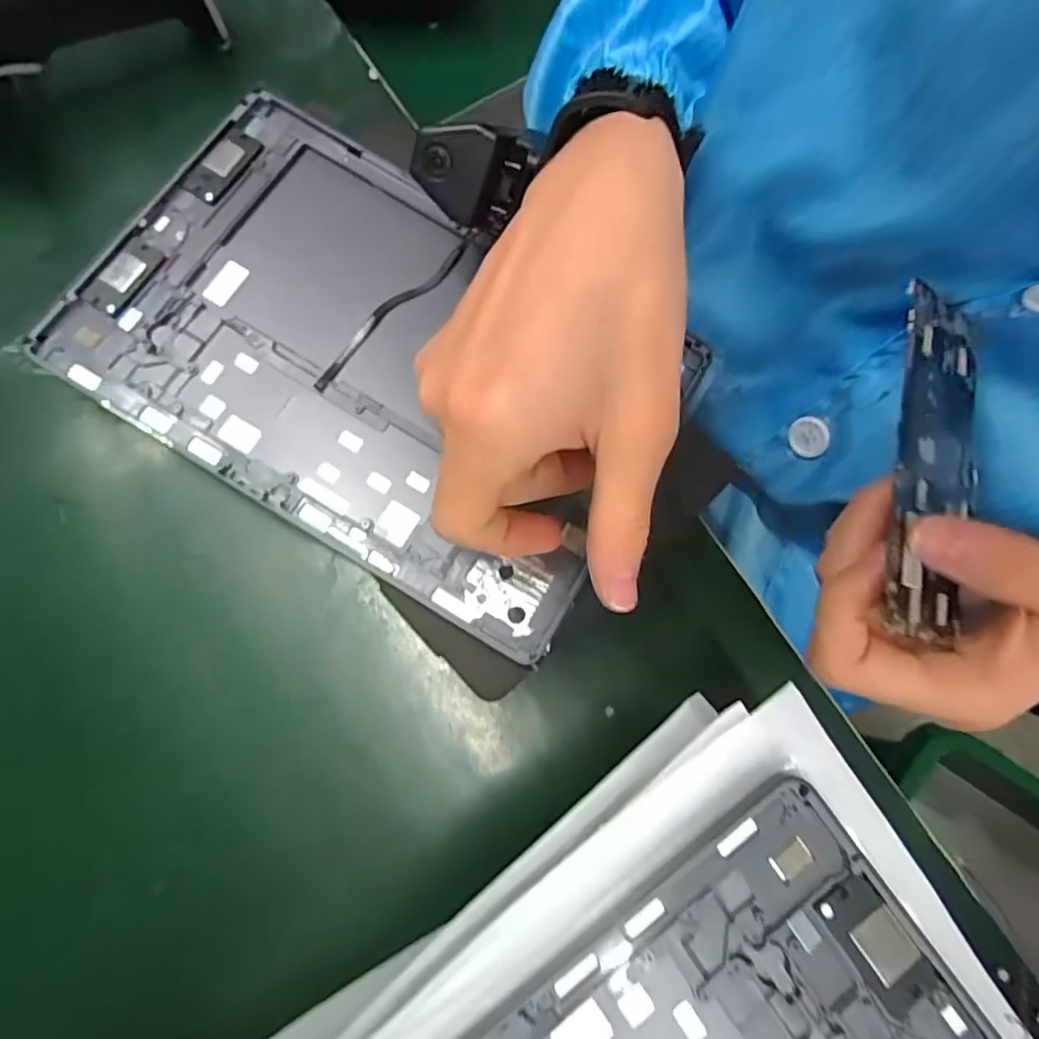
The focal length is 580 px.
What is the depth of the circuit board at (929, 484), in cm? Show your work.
Endpoints: (950, 303), (920, 643)
Actual span ≈ 12.0 cm
Span in the image = √((950 - 920)² + (643 - 303)²) = 341 px
Distance = focal length · actual span / span in the image = 580 · 12.0 / 341 = 20.4 cm
